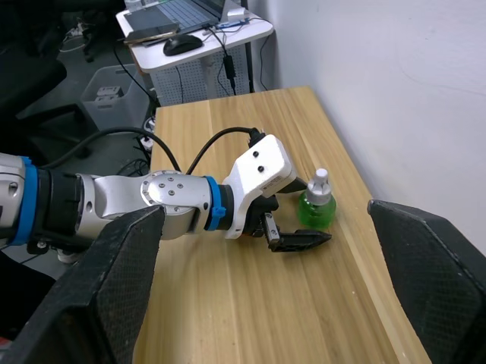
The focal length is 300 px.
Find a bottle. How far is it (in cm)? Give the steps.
Location: (317, 205)
Edges: (299, 199), (334, 199)
Span in pixels = 334 - 299 = 35 px
Actual span: about 3.8 cm
Distance from the camera = focal length * actual span / span in pixels = 300 * 3.8 / 35 = 32.6 cm
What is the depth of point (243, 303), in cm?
29.6
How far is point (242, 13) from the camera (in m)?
0.909
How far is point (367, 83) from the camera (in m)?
0.407
